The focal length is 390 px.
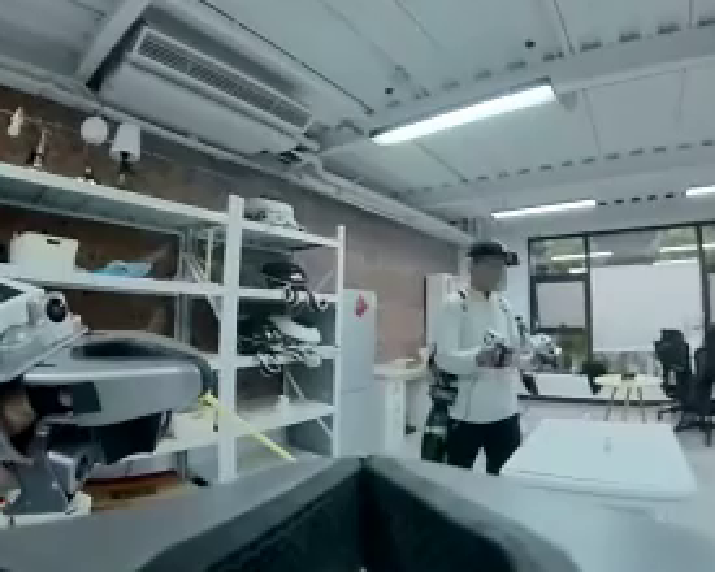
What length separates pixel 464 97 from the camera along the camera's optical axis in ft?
7.092

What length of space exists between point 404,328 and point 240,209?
275.9cm

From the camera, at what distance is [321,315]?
2.710 meters

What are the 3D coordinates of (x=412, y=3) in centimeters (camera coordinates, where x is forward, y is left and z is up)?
(156.1, -24.7, 129.9)

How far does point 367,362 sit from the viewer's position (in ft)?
9.825

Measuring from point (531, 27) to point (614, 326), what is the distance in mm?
3672

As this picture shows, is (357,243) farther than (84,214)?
Yes

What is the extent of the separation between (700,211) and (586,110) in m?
2.693

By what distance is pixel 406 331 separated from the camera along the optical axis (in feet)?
14.378

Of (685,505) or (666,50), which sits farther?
(666,50)

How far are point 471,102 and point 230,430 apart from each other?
210.4cm

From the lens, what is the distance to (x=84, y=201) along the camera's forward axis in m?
1.602

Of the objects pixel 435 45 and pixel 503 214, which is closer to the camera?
pixel 435 45

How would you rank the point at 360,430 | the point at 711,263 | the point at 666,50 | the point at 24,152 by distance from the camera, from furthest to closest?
1. the point at 711,263
2. the point at 360,430
3. the point at 24,152
4. the point at 666,50

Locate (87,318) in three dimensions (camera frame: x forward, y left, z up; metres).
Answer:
(1.890, 1.462, -0.180)

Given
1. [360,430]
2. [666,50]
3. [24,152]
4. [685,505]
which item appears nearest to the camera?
[685,505]

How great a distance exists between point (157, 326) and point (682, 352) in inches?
165.70

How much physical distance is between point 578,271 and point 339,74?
3.647 metres

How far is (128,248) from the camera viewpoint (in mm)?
2102

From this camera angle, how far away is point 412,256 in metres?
4.498

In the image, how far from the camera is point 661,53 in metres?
1.456

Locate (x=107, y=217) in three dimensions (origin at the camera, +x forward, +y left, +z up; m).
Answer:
(1.942, 1.375, 0.374)

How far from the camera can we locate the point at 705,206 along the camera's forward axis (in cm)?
353.3
